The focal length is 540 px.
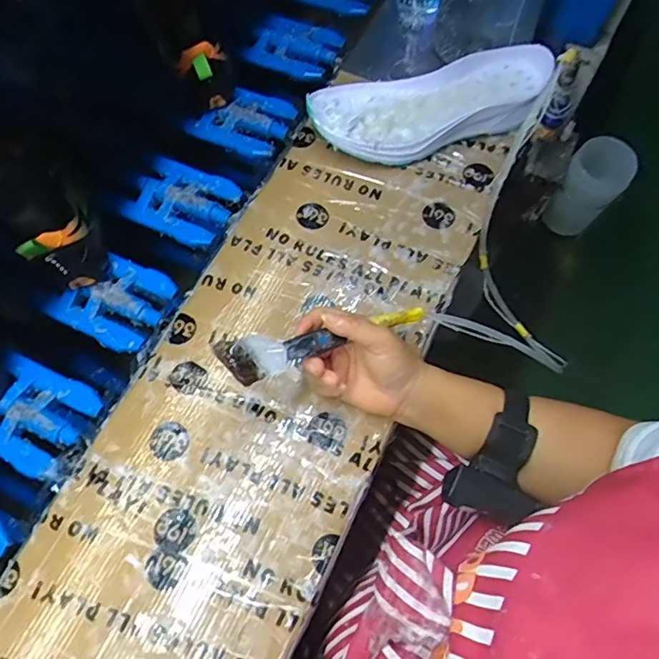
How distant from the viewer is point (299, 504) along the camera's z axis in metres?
0.46

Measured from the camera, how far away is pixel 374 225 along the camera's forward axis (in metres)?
0.58

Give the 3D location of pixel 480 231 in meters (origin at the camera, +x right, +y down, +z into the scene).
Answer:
(0.162, -0.104, 0.573)

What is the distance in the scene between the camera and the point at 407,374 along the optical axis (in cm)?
44.2

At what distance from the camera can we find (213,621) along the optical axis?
422 mm

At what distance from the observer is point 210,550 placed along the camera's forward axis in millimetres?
441

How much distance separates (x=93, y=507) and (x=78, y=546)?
0.03 metres

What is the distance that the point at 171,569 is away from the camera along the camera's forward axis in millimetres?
436

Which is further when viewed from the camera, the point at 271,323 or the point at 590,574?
the point at 271,323

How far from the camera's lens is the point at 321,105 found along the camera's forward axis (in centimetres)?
59.1

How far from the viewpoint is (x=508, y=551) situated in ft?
0.97

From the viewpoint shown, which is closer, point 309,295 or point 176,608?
point 176,608

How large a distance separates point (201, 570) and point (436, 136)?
50.4 centimetres

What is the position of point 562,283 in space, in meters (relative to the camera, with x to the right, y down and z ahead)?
(0.490, -0.097, 1.128)

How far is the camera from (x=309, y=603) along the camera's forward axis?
16.76 inches

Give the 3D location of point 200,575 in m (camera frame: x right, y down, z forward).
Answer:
(-0.105, 0.200, 0.434)

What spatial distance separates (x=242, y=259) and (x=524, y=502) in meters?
0.35

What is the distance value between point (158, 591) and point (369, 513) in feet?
0.86

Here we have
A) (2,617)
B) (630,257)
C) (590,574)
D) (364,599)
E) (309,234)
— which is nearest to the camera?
(590,574)

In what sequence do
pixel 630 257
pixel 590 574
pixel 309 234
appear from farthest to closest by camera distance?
1. pixel 630 257
2. pixel 309 234
3. pixel 590 574

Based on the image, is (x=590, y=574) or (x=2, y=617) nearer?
(x=590, y=574)

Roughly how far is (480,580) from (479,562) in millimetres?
15
